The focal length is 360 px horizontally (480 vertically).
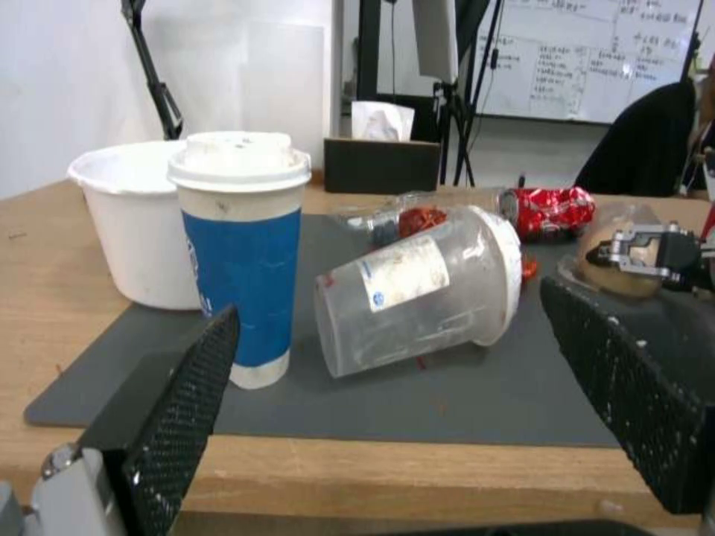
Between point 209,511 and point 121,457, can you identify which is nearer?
point 121,457

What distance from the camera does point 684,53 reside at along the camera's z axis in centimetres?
232.3

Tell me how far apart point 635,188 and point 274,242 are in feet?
6.21

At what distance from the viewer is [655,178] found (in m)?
1.54

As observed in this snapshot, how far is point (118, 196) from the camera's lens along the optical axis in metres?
0.28

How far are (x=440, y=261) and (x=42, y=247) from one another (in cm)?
47.1

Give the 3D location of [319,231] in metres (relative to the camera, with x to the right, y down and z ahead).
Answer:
(-0.051, -0.043, 0.517)

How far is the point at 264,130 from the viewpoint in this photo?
73.7 cm

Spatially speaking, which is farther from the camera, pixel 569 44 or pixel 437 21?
pixel 569 44

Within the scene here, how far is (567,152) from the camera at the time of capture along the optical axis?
2668mm

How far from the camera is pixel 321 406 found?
0.24 m

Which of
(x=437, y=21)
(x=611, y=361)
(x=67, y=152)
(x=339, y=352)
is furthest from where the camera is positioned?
(x=437, y=21)

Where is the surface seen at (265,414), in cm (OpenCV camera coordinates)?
(-5.9, 6.9, 23.5)

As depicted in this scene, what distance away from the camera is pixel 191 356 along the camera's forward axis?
0.283ft

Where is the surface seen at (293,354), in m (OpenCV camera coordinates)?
(-0.050, 0.049, 0.286)

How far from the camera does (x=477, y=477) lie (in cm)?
20.3

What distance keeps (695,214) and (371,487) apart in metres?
0.88

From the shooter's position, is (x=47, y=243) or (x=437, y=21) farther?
(x=437, y=21)

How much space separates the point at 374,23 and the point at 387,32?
1.60m

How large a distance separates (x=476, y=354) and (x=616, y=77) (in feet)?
9.25

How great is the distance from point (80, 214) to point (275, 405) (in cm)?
47.2

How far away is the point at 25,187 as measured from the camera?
30.60 inches

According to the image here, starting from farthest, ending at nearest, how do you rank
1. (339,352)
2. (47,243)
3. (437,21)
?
(437,21), (47,243), (339,352)
